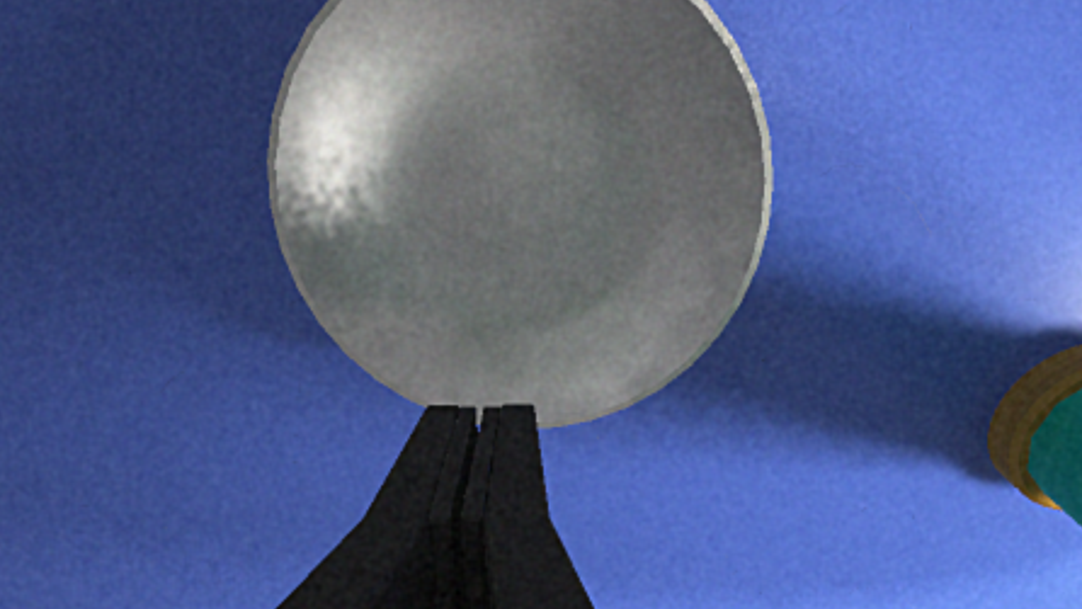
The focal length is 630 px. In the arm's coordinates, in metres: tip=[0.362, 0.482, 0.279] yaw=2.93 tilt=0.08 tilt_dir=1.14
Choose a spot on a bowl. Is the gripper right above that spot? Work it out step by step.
Bowl: at (520, 168)
Where the gripper would land: (530, 206)
Gap right in the image ~ -0.004 m
Gap up in the image ~ 0.015 m
Image right, in the arm's axes = (cos(yaw), sin(yaw)) = (cos(2.93), sin(2.93)) = (-0.978, 0.210)
Image up, in the arm's axes = (-sin(yaw), cos(yaw)) = (-0.210, -0.978)
Move = gap right * image right + gap up * image up = -0.004 * (-0.978, 0.210) + 0.015 * (-0.210, -0.978) = (0.001, -0.016) m
Goal = tip + move = (0.362, 0.482) + (0.001, -0.016) = (0.363, 0.466) m
Distance to move = sqrt(0.001**2 + (-0.016)**2) = 0.016 m
Lined up (within 0.02 m)? 0.016 < 0.02, so yes
